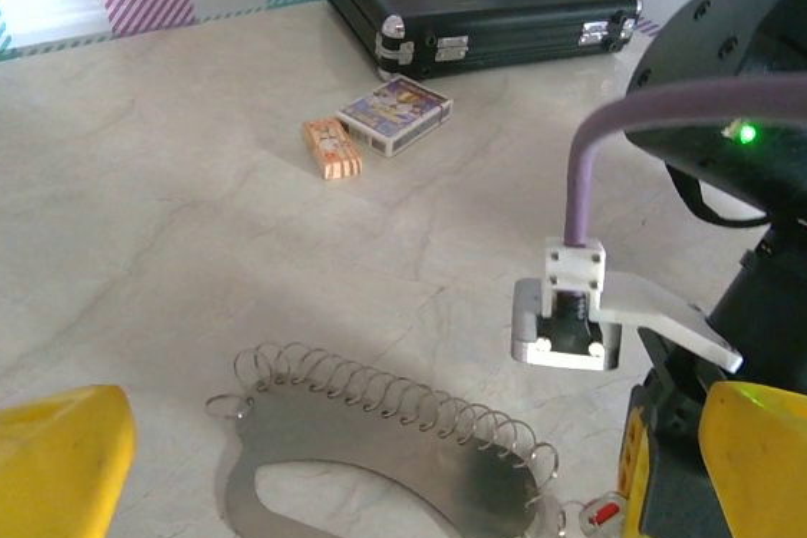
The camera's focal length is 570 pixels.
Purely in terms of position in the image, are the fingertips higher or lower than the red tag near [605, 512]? higher
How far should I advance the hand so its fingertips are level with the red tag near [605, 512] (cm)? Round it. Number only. 9
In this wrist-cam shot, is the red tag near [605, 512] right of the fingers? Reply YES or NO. YES
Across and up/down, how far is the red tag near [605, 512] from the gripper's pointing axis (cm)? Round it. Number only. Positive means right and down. 8, 15
